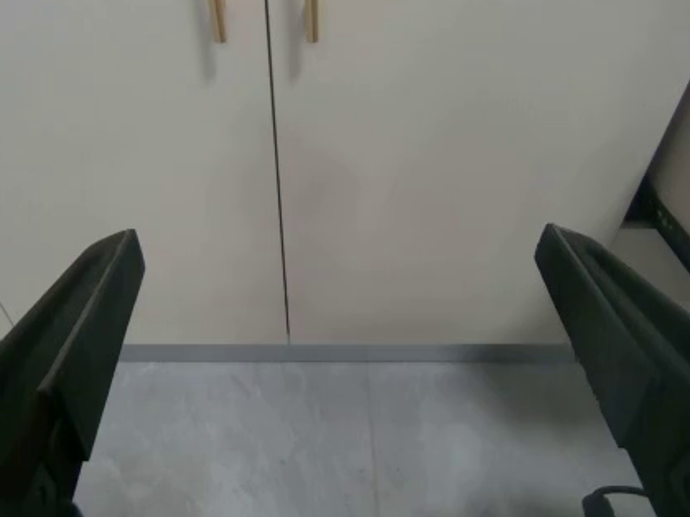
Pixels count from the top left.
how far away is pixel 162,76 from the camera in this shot 508 mm.
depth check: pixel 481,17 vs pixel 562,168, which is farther Pixel 562,168.
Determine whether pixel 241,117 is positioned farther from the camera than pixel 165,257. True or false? False.
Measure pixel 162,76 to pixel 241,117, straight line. 86 mm.
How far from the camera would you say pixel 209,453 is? 771 mm.
